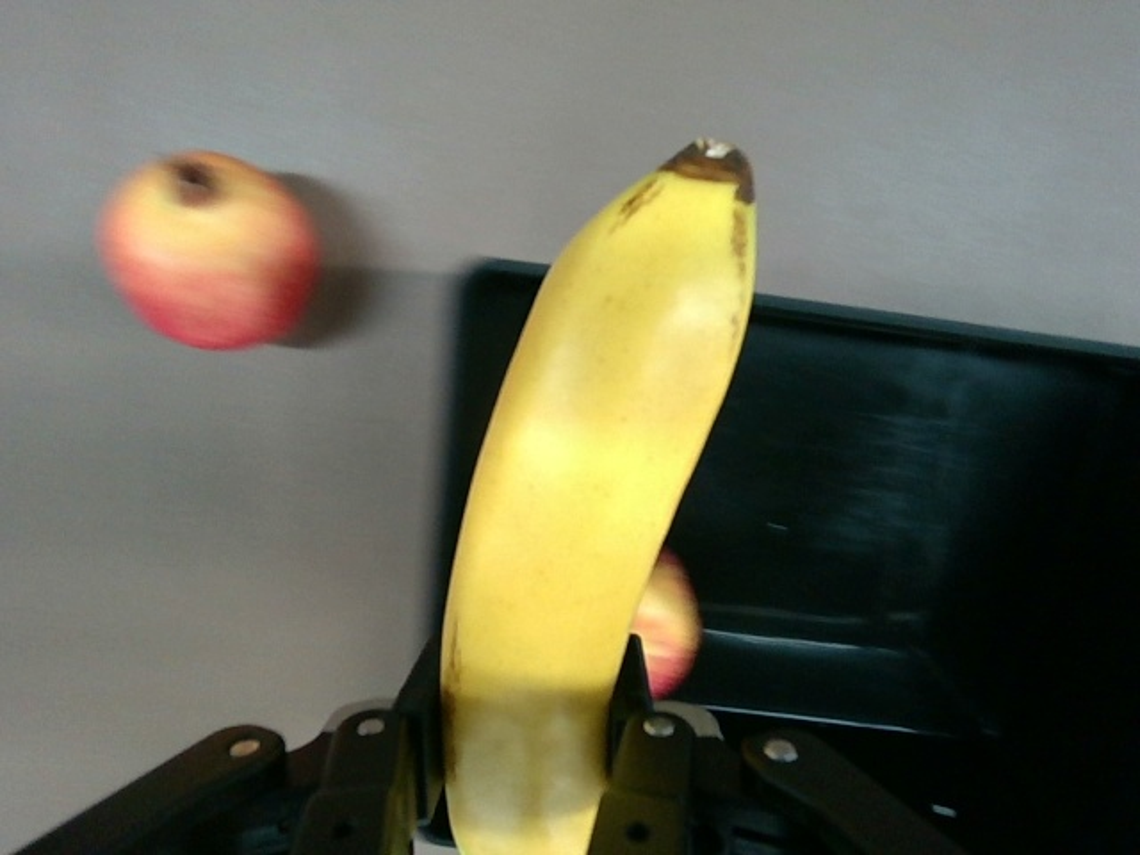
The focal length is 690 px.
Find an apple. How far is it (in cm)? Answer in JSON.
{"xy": [207, 241], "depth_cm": 25.2}
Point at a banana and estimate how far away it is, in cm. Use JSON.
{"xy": [615, 383], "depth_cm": 10.5}
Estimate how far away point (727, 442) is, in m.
0.344
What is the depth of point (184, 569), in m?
0.367
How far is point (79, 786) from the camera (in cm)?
40.6
